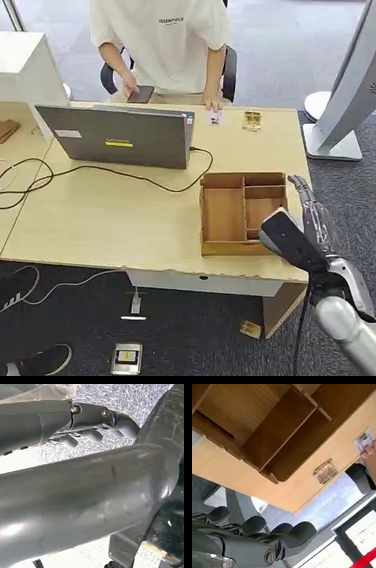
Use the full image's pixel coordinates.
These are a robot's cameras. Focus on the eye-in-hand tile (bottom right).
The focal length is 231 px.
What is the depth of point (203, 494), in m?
1.66
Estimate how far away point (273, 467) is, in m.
0.30
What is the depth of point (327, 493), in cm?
263.8
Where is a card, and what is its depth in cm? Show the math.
Position in the image: (363, 439)
Edge pixels: (356, 449), (371, 434)
Size in the image = √((371 − 356)² + (449 − 434)²) = 21 px
Physical size ≈ 5.3 cm
Depth = focal length × physical size ÷ size in the image = 231 × 5.3 ÷ 21 = 58.3 cm
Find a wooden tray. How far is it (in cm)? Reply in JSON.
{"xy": [252, 409], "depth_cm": 28.7}
